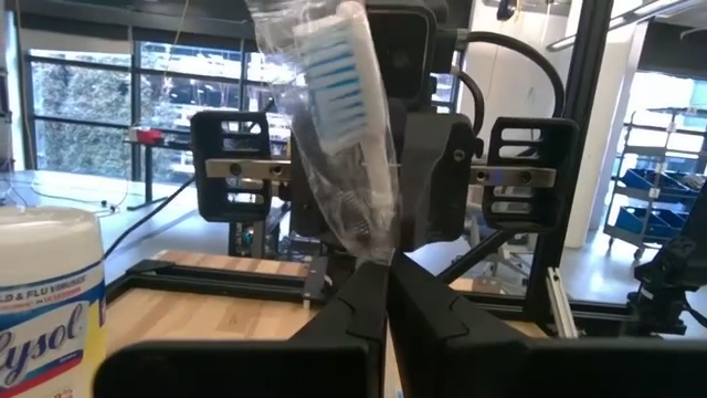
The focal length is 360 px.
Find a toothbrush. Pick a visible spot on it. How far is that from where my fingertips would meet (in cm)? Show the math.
Where the fingertips would meet: pixel (388, 264), depth ≈ 11.0 cm
Toothbrush: pixel (333, 39), depth ≈ 8.0 cm
Forward = object depth − fingertip depth = 8.0 − 11.0 = -3.0 cm
Right of the fingertips ≈ -1.5 cm
Down from the fingertips ≈ -5.6 cm
Distance = √(forward² + right² + down²) = √((-3.0)² + (-1.5)² + (-5.6)²) = 6.5 cm
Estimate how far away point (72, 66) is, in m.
4.261
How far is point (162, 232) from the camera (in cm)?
345.6
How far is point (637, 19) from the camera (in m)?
3.300
